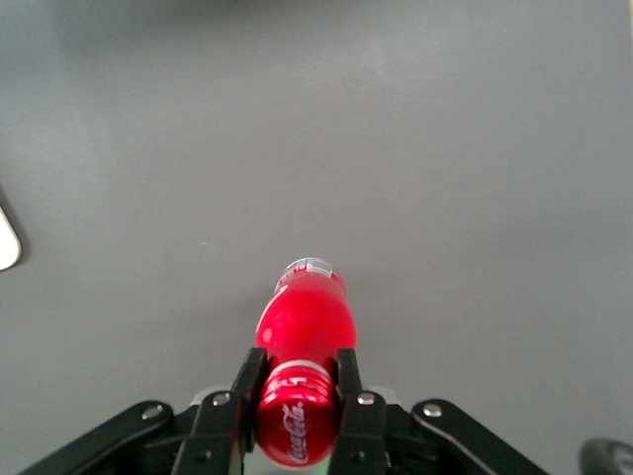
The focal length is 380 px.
Query: From where the camera is, is the coke bottle at x=302, y=341 the more distant one compared to the point at x=128, y=384?
[A] Yes
[B] No
Result: B
Query: From where the camera is, is the point at x=253, y=396 the more distant one compared to the point at x=356, y=112?
[A] No
[B] Yes
Result: A
Query: the depth at the point at x=208, y=348?
[A] 614 mm
[B] 1237 mm
[C] 2493 mm
[D] 5025 mm
Result: A
